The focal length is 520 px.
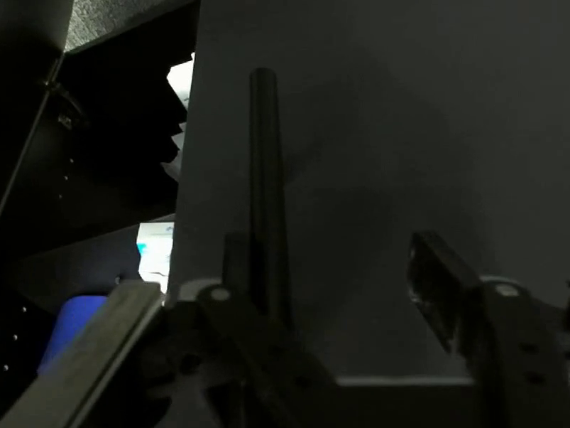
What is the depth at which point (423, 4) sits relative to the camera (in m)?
0.304

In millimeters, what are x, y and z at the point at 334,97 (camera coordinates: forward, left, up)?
(270, -25, 60)

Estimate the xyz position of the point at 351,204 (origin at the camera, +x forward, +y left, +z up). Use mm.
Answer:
(232, -29, 4)

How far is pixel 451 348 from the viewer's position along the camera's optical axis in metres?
0.142

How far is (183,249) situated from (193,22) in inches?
22.73

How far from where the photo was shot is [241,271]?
0.142 metres

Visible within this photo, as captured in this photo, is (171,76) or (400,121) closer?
(400,121)

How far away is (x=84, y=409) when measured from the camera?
0.276 ft

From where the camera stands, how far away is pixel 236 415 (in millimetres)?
113

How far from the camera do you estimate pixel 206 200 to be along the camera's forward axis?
233 mm

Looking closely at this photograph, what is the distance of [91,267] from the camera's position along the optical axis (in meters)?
0.501

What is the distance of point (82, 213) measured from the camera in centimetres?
66.8

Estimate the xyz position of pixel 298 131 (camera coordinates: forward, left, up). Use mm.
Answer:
(258, -6, 41)

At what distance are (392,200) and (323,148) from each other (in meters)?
0.043

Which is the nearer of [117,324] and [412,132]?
[117,324]

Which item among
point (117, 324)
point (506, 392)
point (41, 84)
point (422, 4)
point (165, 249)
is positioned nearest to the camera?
point (506, 392)

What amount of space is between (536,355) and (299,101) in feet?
0.642

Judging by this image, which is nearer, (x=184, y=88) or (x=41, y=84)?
(x=41, y=84)

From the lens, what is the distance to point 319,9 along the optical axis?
1.025 ft

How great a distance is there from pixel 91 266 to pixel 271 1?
314mm

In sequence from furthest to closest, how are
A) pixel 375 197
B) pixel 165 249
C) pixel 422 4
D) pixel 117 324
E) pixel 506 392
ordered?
pixel 165 249, pixel 422 4, pixel 375 197, pixel 117 324, pixel 506 392

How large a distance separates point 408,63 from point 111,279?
368 millimetres

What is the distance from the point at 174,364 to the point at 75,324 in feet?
1.481
